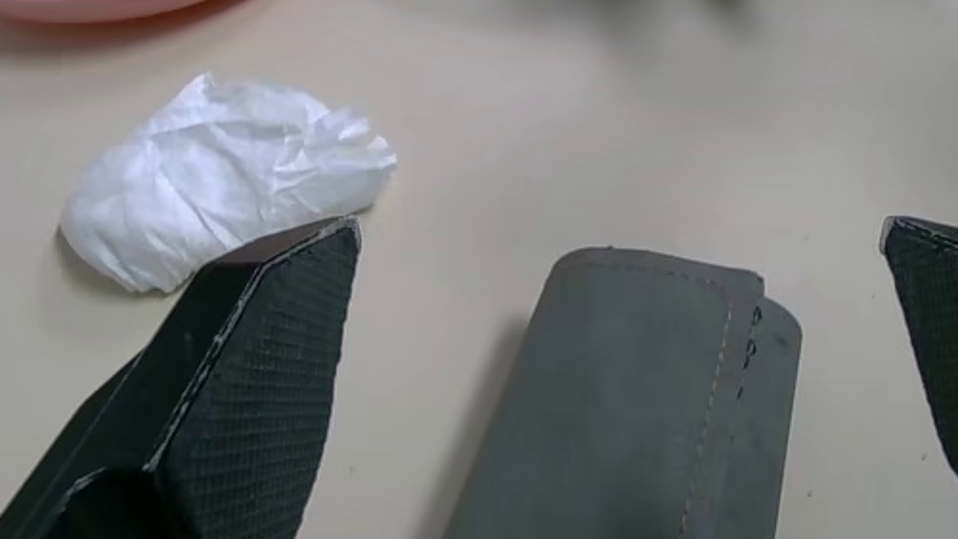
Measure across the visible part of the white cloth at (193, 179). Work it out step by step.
Physical span ≈ 9.0 cm
Edge pixels: (64, 234), (352, 112)
Span in pixels = √((352 − 64)² + (234 − 112)²) = 313 px
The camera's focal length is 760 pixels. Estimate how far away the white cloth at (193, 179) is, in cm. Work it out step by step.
Distance from the camera = focal length × physical span ÷ span in pixels = 760 × 9.0 ÷ 313 = 21.9 cm
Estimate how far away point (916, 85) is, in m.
0.263
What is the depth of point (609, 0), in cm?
30.3
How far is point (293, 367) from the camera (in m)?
0.080
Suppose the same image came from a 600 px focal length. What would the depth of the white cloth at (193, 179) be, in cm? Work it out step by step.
Distance from the camera = focal length × physical span ÷ span in pixels = 600 × 9.0 ÷ 313 = 17.3 cm
